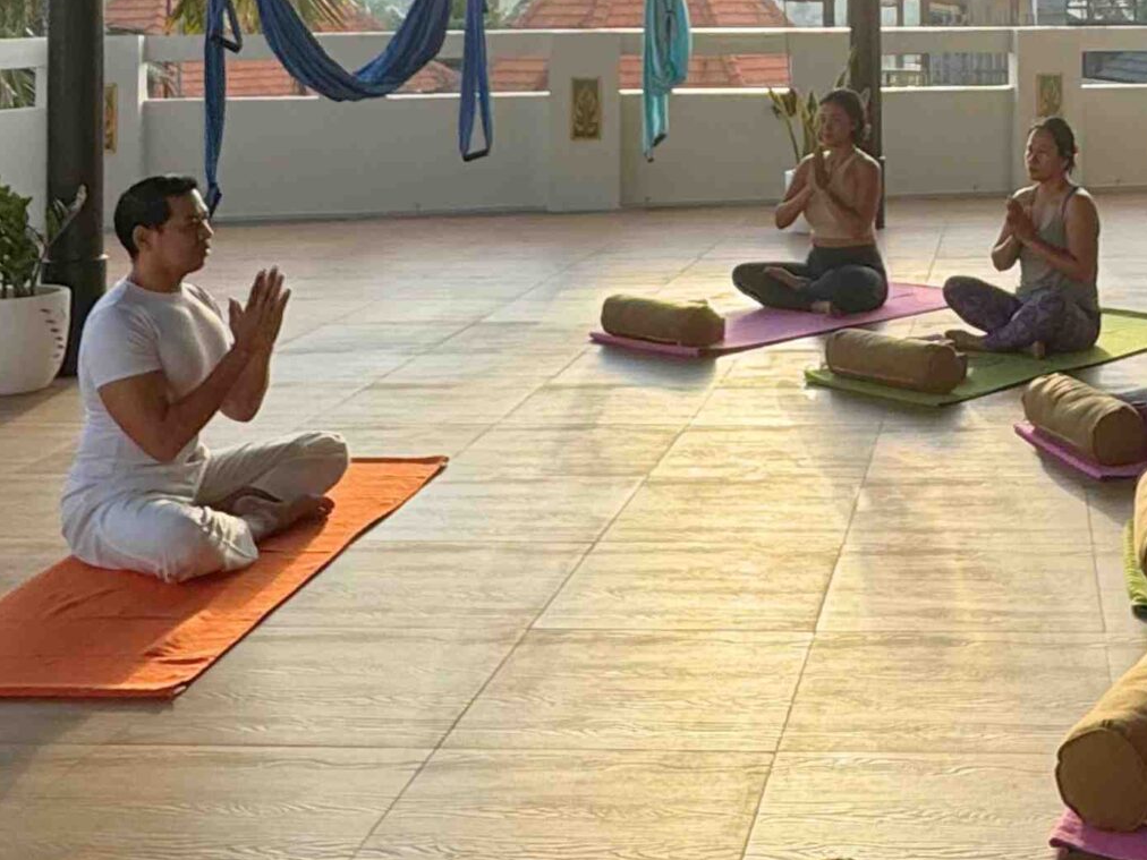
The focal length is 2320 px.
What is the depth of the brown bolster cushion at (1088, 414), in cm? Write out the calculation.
Endpoints: (1021, 396), (1146, 446)
Real span ≈ 37.2 cm
Span in the image = √((1146 - 1021)² + (446 - 396)²) = 135 px
Distance from the camera = focal length · real span / span in the image = 2320 · 37.2 / 135 = 639.3 cm
